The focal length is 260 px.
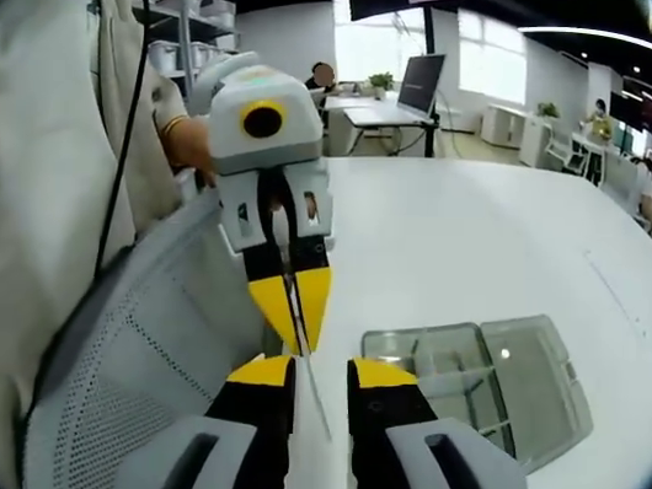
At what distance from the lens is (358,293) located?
32.3 cm

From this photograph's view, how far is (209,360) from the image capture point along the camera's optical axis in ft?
0.69

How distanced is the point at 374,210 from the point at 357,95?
2934 millimetres

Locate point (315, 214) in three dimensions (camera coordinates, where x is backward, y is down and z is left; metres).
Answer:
(-0.169, -0.020, 0.007)

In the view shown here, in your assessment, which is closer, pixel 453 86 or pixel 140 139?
pixel 140 139

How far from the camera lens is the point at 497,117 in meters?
3.30

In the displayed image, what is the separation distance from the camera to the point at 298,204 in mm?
169

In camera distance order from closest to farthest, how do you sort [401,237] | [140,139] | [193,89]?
[193,89]
[140,139]
[401,237]

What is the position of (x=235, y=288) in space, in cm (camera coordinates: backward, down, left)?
(-27.4, 4.9, 10.0)

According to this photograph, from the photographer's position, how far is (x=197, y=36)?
2.09 meters

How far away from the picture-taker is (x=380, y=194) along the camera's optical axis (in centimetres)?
54.0

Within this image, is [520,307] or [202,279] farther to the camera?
[520,307]

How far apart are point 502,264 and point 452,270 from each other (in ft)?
0.32

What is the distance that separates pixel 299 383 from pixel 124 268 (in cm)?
19.2

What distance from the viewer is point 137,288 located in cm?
17.0

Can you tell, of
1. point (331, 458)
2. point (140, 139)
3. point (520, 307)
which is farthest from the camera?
point (520, 307)

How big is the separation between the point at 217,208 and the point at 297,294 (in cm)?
16.3

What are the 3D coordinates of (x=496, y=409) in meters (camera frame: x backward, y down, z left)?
(-0.152, 0.141, -0.146)

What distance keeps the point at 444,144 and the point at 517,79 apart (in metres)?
2.46

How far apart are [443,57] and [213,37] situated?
3.32m

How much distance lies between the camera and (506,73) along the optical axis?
3.18 metres

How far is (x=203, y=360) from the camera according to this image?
0.673 ft

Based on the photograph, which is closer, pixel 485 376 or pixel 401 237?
pixel 485 376
